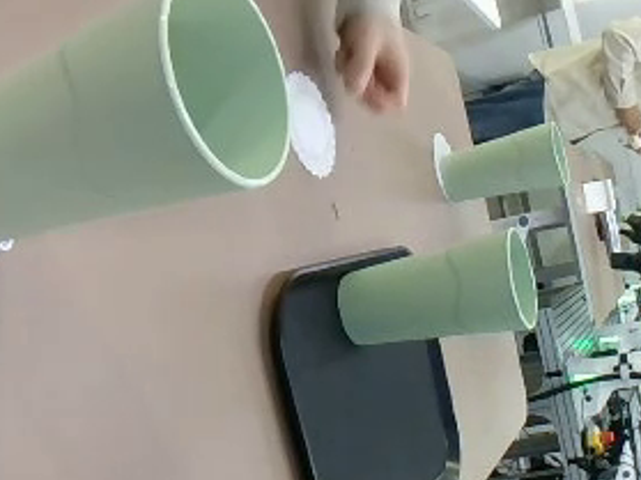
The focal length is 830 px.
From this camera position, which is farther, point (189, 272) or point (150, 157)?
point (189, 272)

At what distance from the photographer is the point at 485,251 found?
0.654 meters

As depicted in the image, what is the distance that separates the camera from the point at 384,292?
2.275 feet

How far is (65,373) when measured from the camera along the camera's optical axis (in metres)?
0.418

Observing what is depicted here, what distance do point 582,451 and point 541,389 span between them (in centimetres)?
23.6

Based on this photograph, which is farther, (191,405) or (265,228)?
(265,228)

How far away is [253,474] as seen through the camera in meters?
0.549

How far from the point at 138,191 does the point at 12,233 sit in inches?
3.27

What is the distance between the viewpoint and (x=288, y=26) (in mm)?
748

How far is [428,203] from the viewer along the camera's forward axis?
1.015 m

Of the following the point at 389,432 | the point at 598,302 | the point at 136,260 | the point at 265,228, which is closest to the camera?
the point at 136,260

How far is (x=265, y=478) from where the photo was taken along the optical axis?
0.561m

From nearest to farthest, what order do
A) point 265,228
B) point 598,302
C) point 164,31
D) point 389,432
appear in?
1. point 164,31
2. point 265,228
3. point 389,432
4. point 598,302

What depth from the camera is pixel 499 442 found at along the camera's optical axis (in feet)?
3.536

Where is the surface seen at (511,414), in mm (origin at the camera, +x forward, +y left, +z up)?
(1157, -271, -251)

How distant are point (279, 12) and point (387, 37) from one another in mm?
128

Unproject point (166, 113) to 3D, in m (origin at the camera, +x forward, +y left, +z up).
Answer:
(0.278, 0.053, 0.043)

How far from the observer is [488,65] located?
4.338 meters

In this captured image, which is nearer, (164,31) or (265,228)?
(164,31)

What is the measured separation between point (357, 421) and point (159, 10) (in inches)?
19.28

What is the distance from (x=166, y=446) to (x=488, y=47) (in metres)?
4.039

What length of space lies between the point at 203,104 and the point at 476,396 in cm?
74.9

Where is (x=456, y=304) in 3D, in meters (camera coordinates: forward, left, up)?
(0.661, -0.108, -0.051)
